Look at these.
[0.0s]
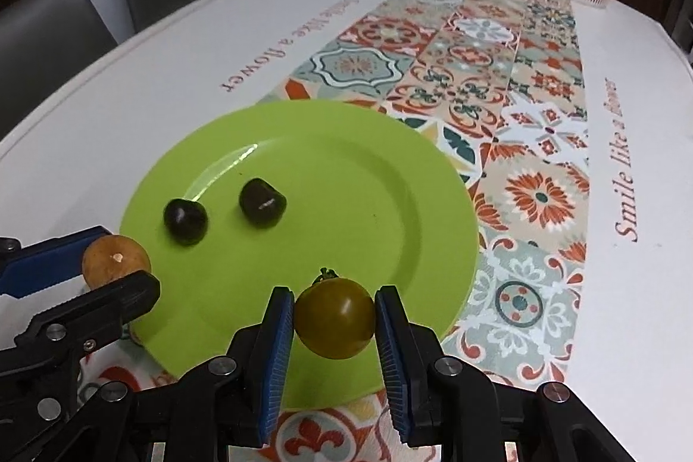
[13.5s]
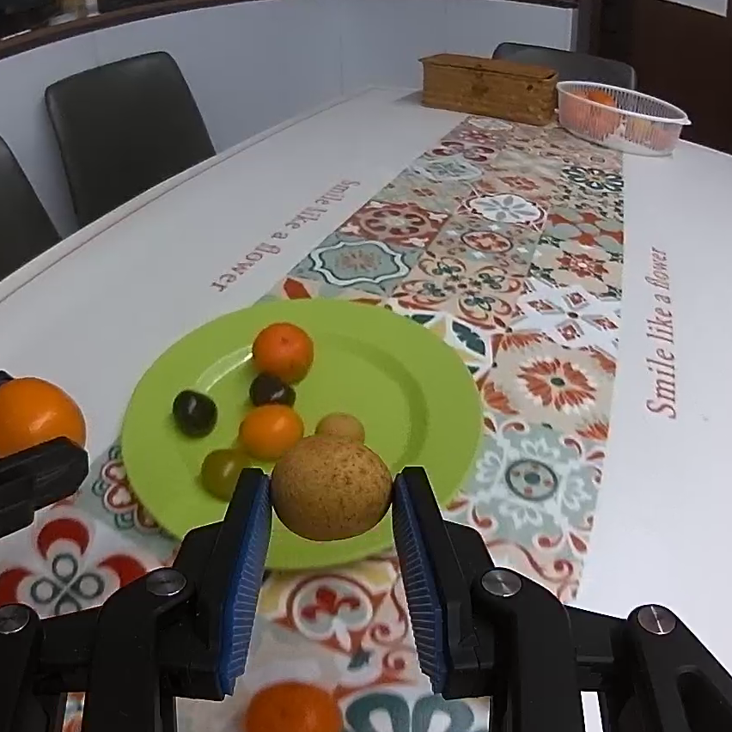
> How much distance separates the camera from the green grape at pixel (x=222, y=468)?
27.2 centimetres.
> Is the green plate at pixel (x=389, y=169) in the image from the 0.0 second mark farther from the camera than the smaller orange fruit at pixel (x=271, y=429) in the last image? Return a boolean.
False
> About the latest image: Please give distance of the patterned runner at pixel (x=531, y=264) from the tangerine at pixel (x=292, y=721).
43.1 centimetres.
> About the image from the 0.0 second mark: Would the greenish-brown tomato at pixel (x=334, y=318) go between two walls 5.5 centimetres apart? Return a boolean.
True
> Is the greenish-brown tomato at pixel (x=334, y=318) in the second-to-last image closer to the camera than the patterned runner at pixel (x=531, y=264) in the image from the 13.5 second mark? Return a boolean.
True
